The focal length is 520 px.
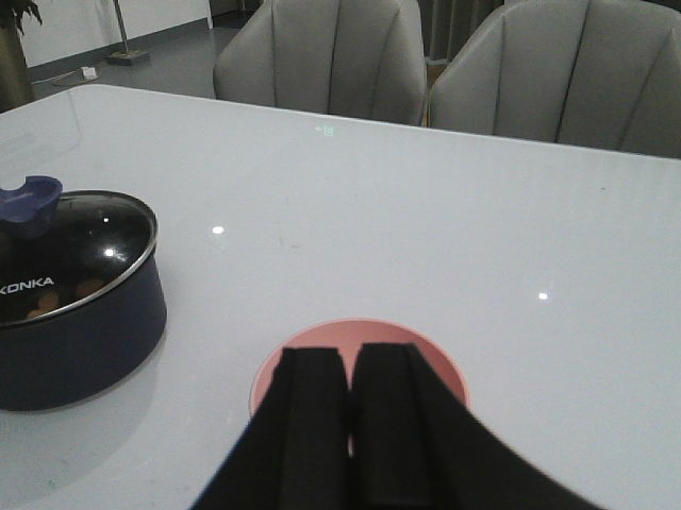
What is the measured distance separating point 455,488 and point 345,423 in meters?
0.03

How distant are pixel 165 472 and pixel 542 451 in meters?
0.25

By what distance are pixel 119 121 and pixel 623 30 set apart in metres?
0.91

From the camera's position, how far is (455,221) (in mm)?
610

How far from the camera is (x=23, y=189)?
0.40 meters

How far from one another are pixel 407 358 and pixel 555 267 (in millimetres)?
474

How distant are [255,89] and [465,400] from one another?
101.3 centimetres

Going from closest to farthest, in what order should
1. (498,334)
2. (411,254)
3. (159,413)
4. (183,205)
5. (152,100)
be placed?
(159,413) → (498,334) → (411,254) → (183,205) → (152,100)

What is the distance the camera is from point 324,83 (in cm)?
120.9

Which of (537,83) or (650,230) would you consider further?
(537,83)

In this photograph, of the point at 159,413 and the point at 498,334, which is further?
the point at 498,334

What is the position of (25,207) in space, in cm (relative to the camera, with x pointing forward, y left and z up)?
(37.8, 22.3, 2.5)

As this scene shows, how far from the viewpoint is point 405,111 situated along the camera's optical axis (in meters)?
1.05

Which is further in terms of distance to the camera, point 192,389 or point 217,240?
point 217,240

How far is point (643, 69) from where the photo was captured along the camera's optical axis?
92.9 cm

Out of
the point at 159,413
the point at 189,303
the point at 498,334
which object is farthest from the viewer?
the point at 189,303

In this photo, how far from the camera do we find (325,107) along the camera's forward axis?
1228mm

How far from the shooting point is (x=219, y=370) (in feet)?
1.38

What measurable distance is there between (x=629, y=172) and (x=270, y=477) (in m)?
0.77

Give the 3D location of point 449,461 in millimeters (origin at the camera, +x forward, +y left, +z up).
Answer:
(70, -15, -29)

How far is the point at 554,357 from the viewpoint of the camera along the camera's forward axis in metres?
0.43

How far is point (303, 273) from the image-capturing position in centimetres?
52.8

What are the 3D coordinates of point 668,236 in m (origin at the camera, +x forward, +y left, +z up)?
(0.577, -0.362, 0.007)
